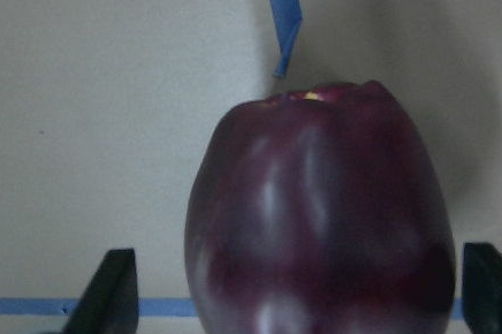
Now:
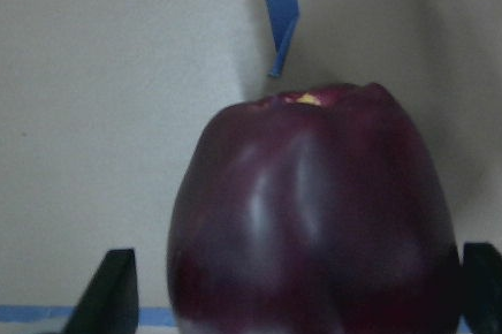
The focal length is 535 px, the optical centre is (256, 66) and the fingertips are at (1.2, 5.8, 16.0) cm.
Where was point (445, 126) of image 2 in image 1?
[439, 120]
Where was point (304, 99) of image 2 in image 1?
[308, 97]
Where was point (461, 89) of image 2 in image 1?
[453, 86]
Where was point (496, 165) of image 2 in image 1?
[487, 158]
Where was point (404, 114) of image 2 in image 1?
[402, 109]
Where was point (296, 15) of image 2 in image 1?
[299, 20]
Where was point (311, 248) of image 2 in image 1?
[320, 232]
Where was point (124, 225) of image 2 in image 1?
[137, 219]
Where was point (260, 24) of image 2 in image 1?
[266, 28]
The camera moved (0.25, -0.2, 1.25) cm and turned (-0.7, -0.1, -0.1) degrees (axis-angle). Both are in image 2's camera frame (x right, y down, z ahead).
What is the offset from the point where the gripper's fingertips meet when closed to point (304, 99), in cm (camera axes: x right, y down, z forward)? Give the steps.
In image 1: (308, 97)
Lens distortion: small
With the camera's turn undone = (308, 97) rotated by (0.7, 0.1, 0.1) degrees = (309, 91)
Shift in y = 91 − 99 = -8 px, too small to triangulate
Depth by eye ≈ 15.7 cm
Right of the camera = (x − centre x) × depth / focal length = (304 − 256) × 15.7 / 535 = 1.4 cm
Down from the camera = (y − centre y) × depth / focal length = (99 − 66) × 15.7 / 535 = 1.0 cm
From the fingertips = (right, down, depth) − fingertips = (1.4, 1.0, 15.7) − (1.2, 5.8, 16.0) = (0.2, -4.8, -0.3) cm
Is that point where the fingertips would close? no
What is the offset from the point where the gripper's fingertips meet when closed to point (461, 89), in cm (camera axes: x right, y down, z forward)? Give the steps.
In image 1: (453, 86)
Lens distortion: small
With the camera's turn undone = (453, 86) rotated by (0.7, 0.1, 0.1) degrees = (454, 80)
Shift in y = 80 − 89 = -9 px, too small to triangulate
Depth by eye ≈ 16.0 cm
Right of the camera = (x − centre x) × depth / focal length = (461 − 256) × 16.0 / 535 = 6.1 cm
Down from the camera = (y − centre y) × depth / focal length = (89 − 66) × 16.0 / 535 = 0.7 cm
From the fingertips = (right, down, depth) − fingertips = (6.1, 0.7, 16.0) − (1.2, 5.8, 16.0) = (4.9, -5.1, 0.0) cm
Is that point where the fingertips would close? no
